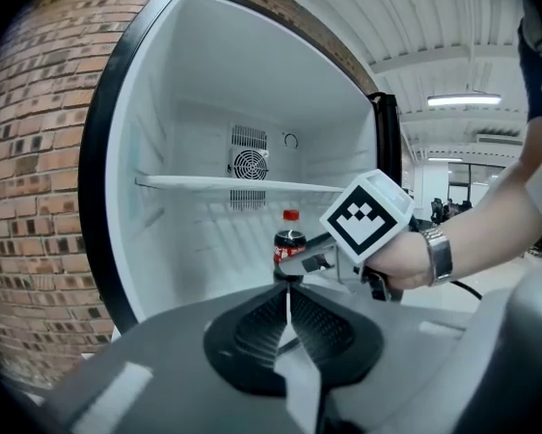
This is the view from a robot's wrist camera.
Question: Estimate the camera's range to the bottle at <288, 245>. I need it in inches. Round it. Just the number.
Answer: 10

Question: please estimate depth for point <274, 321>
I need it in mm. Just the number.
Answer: 88

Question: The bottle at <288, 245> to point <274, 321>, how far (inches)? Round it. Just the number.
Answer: 6

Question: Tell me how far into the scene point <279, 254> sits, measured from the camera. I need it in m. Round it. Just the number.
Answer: 0.25

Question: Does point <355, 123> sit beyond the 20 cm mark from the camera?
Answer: yes

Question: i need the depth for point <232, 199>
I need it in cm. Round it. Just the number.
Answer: 32

